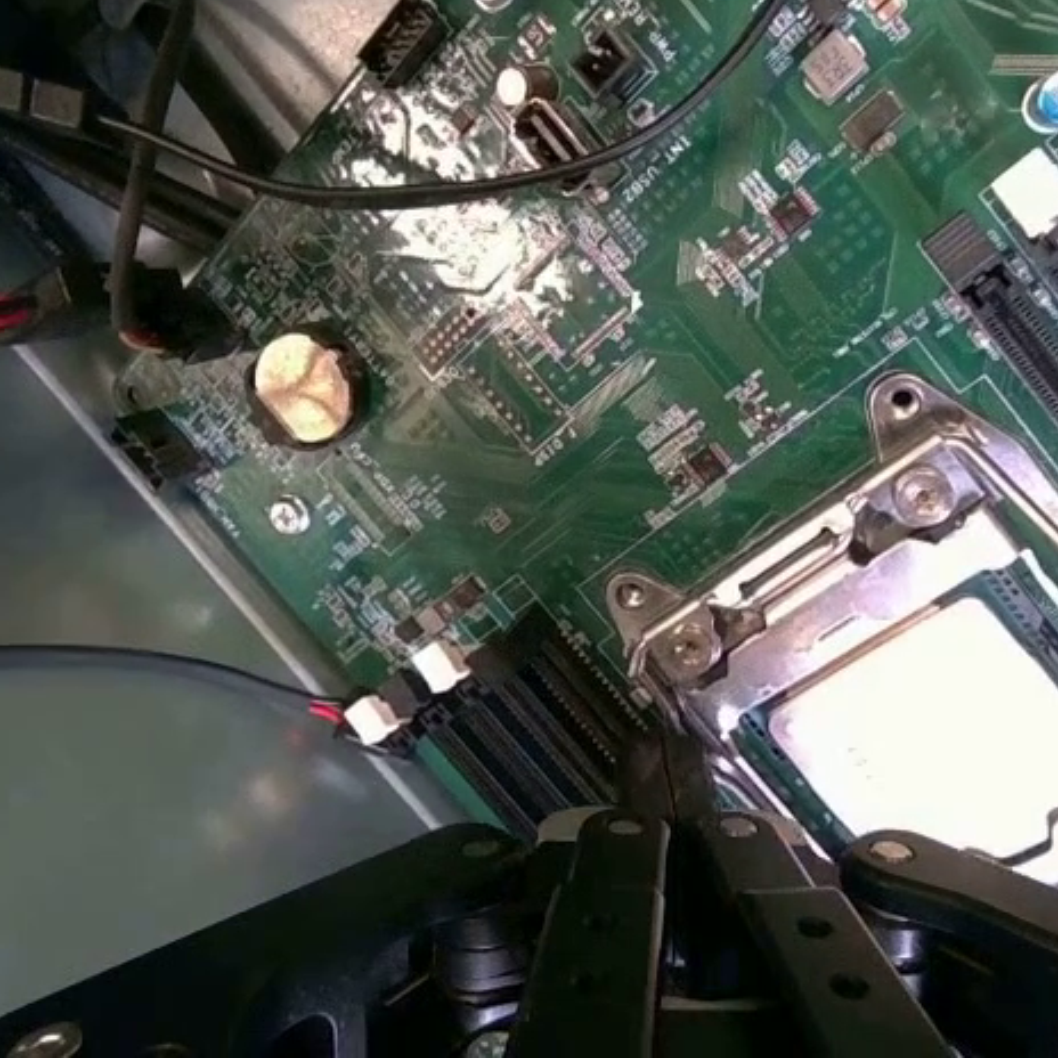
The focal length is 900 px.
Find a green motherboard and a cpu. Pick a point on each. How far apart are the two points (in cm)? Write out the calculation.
Green motherboard: at (525, 329), depth ≈ 15.2 cm
Cpu: at (936, 712), depth ≈ 14.4 cm
Gap across the image ≈ 9.2 cm
Depth gap = 15.2 - 14.4 = 0.8 cm
Straight-line distance = sqrt(gap across the image^2 + depth gap^2) = sqrt(9.2^2 + 0.8^2) = 9.2 cm
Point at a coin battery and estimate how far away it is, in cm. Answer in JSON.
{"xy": [306, 386], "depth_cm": 16.2}
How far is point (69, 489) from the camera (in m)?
0.17
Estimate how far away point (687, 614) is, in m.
0.15
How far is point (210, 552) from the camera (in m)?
0.18
